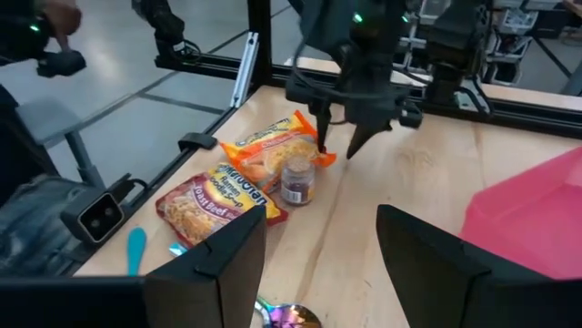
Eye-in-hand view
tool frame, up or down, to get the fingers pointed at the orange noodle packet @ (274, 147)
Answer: Down.
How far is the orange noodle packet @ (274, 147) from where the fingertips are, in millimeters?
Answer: 295 millimeters.
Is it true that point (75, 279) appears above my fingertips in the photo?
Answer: No.
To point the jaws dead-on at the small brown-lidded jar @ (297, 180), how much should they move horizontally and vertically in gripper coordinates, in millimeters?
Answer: Left: 5 millimeters and down: 83 millimeters.
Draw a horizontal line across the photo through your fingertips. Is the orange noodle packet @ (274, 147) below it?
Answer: No.
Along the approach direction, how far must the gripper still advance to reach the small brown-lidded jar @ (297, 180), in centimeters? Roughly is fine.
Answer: 22 centimeters.
